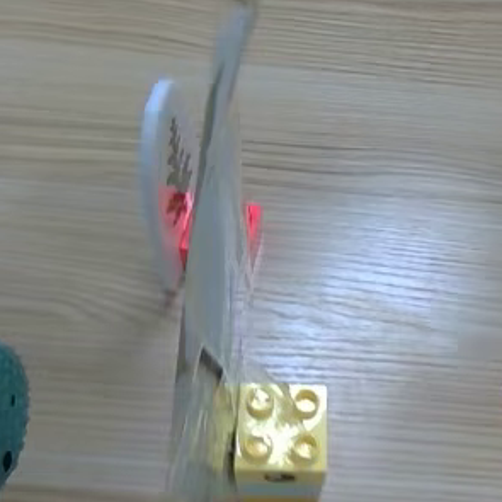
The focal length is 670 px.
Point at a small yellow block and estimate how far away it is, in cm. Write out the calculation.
Position in the image: (281, 458)
Endpoints: (236, 444), (326, 448)
Apparent size = √((326 - 236)² + (448 - 444)²) = 90 px
Actual size ≈ 3.3 cm
Distance from the camera = focal length × actual size / apparent size = 670 × 3.3 / 90 = 24.6 cm
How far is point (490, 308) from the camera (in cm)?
33.6
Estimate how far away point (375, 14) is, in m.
0.42
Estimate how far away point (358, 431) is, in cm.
30.3
